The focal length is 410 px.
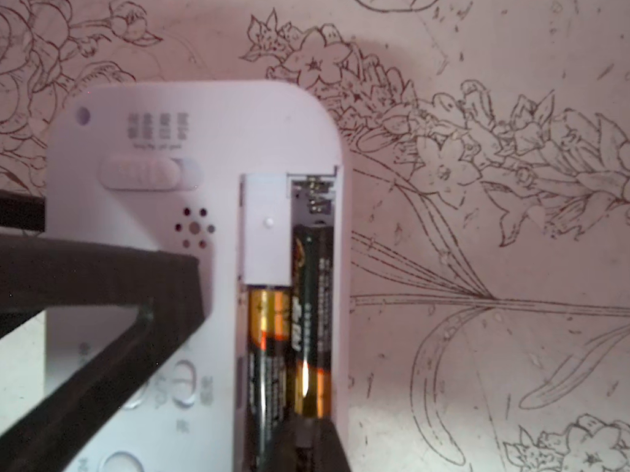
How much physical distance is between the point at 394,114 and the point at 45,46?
132 mm

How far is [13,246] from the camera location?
0.064m

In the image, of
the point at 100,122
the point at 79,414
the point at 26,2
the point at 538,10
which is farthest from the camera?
the point at 26,2

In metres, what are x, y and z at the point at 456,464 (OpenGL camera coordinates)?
(0.046, -0.069, -0.140)

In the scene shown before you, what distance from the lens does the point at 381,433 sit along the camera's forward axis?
14.3 cm

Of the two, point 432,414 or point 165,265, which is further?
point 432,414

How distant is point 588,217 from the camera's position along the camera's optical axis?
13.1 centimetres

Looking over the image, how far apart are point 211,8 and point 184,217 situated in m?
0.083

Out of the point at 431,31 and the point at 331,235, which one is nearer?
the point at 331,235

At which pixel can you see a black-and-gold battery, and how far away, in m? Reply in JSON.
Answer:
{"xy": [314, 322], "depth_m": 0.099}

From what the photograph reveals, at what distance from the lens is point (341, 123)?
0.452 ft

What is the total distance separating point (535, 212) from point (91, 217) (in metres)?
0.128

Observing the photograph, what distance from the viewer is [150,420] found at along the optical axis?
0.101 m

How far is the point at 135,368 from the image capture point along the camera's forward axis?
0.280ft

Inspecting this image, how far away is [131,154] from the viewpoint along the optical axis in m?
0.098

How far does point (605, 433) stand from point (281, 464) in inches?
4.41

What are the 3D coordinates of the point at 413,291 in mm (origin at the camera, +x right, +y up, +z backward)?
(32, -17, -139)

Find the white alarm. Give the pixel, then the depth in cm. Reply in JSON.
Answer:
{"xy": [215, 138], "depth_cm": 9.5}

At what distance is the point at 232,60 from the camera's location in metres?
0.141
